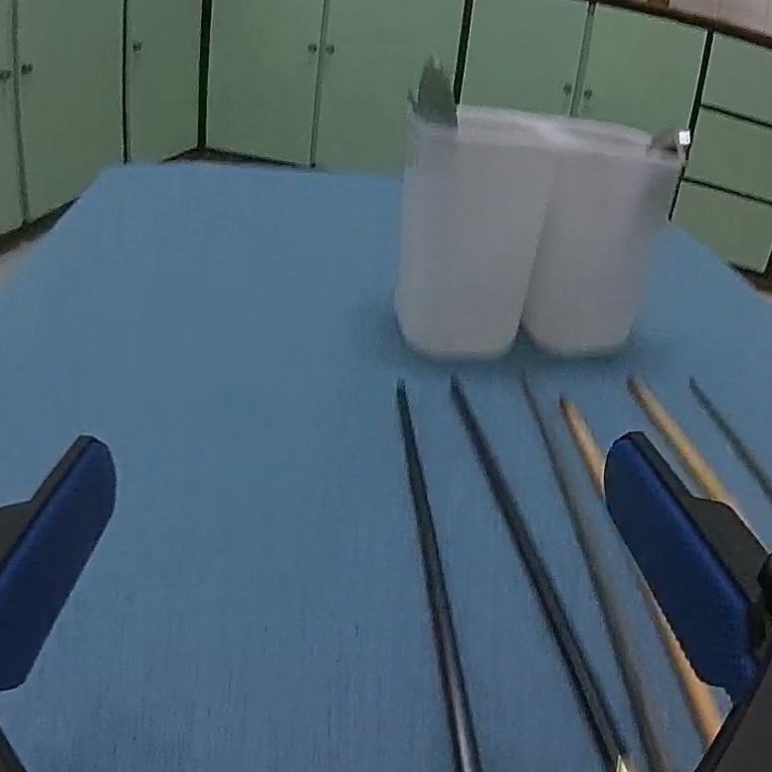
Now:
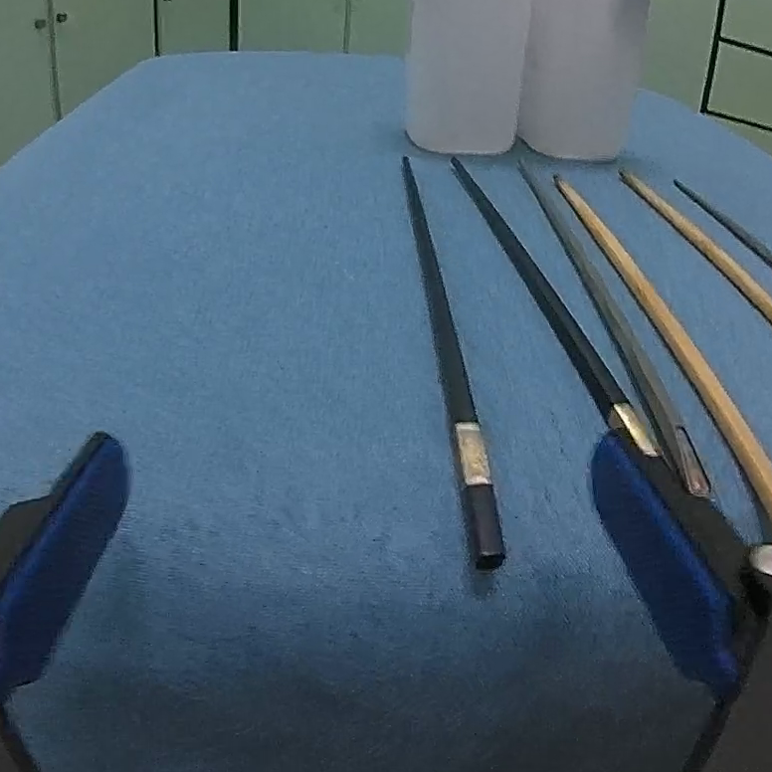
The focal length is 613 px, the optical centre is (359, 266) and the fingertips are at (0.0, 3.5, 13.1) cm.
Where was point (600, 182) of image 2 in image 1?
[608, 399]
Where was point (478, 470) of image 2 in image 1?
out of view
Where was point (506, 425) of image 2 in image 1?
out of view
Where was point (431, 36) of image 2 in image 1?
[435, 228]
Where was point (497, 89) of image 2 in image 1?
[502, 289]
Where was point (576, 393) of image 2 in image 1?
[579, 733]
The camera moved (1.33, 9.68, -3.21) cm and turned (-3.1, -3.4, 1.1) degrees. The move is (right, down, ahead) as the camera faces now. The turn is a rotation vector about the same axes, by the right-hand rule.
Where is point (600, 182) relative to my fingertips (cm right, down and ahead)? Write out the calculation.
Match in image 1: (608, 399)
Lens distortion: too large to triangulate
Depth by eye ~ 32.9 cm
Right of the camera ~ 13.8 cm
Down from the camera ~ -4.8 cm
From the fingertips = (right, down, depth) - fingertips = (13.8, -4.8, 32.9) - (0.0, 3.5, 13.1) = (13.8, -8.3, 19.8) cm
Between the fingers? no
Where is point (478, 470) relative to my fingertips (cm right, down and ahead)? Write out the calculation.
Match in image 1: out of view, so can't triangulate
Depth by eye ~ 13.7 cm
Right of the camera ~ 2.8 cm
Down from the camera ~ 4.8 cm
From the fingertips = (right, down, depth) - fingertips = (2.8, 4.8, 13.7) - (0.0, 3.5, 13.1) = (2.8, 1.3, 0.6) cm
Between the fingers? maybe
